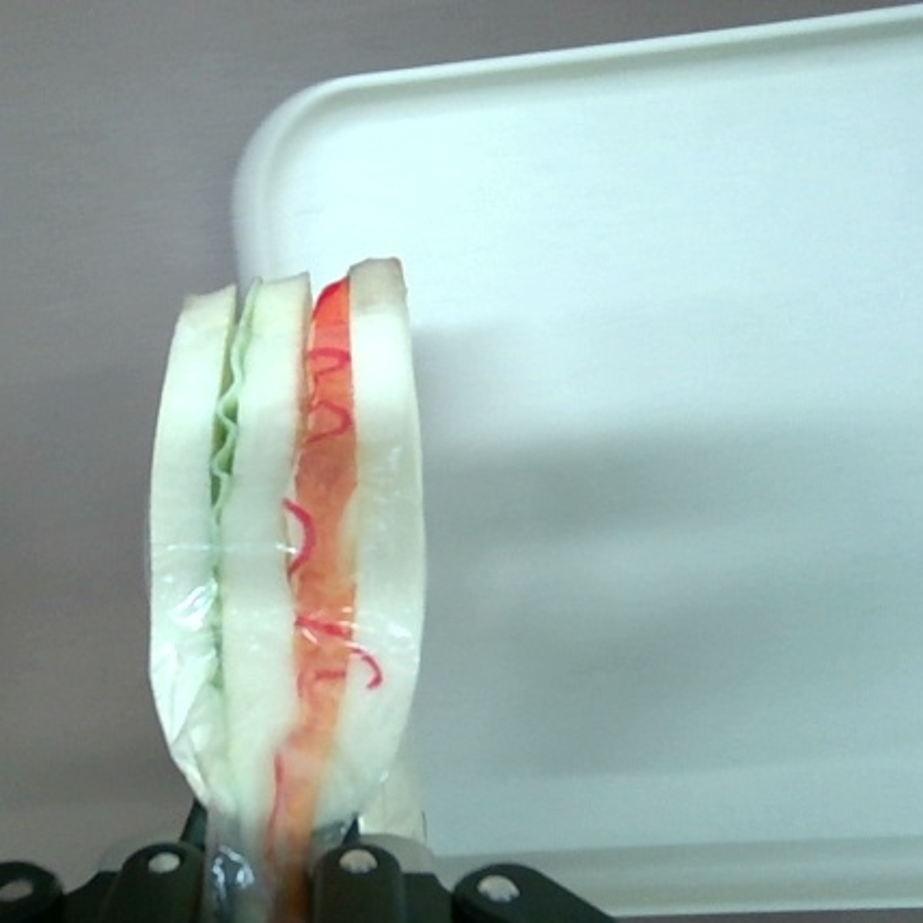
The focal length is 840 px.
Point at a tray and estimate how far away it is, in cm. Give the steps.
Location: (719, 268)
Opposite edges: (632, 43), (656, 910)
Span in the image = √((656 − 632)² + (910 − 43)²) = 867 px
Physical span ≈ 27.2 cm
Distance = focal length × physical span ÷ span in the image = 840 × 27.2 ÷ 867 = 26.4 cm
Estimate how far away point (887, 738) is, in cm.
26.9
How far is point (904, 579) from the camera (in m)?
0.257
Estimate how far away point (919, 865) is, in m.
0.279
